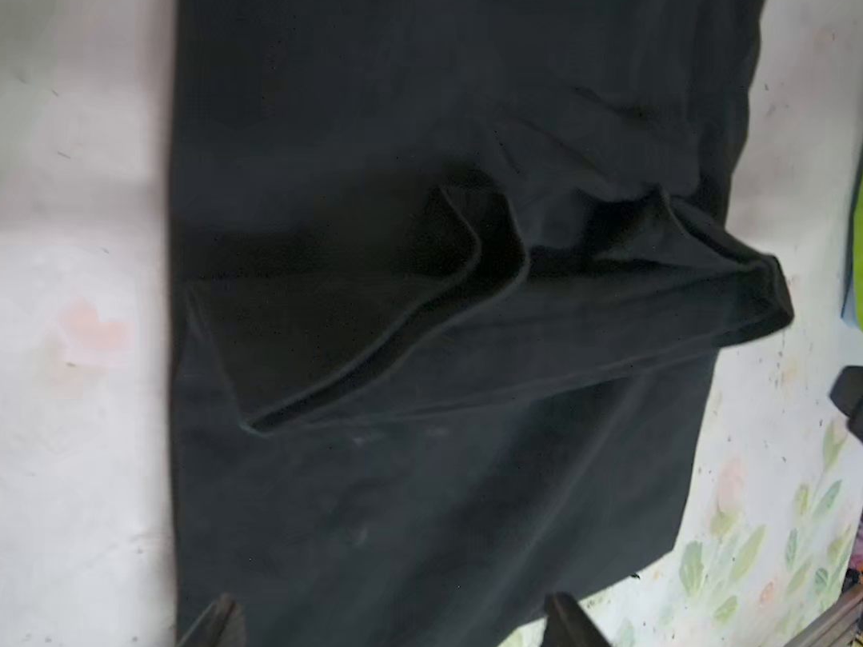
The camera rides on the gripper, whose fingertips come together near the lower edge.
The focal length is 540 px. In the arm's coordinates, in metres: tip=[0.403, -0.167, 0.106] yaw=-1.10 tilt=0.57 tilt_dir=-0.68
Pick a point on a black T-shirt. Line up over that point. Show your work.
Black T-shirt: at (438, 110)
Where the gripper would land: (247, 437)
Offset right in the picture ≈ 0.069 m
Offset up in the picture ≈ 0.093 m
Picture right, in the arm's axes = (cos(yaw), sin(yaw)) = (cos(-1.10), sin(-1.10)) = (0.454, -0.891)
Picture up, in the arm's axes = (-sin(yaw), cos(yaw)) = (0.891, 0.454)
Move = offset right × picture right + offset up × picture up = 0.069 × (0.454, -0.891) + 0.093 × (0.891, 0.454) = (0.114, -0.019) m
Target = tip + move = (0.403, -0.167) + (0.114, -0.019) = (0.517, -0.186) m
Distance to move = √(0.114² + (-0.019)²) = 0.116 m
Lined up before the move (within 0.02 m)? 0.116 ≥ 0.02, so no
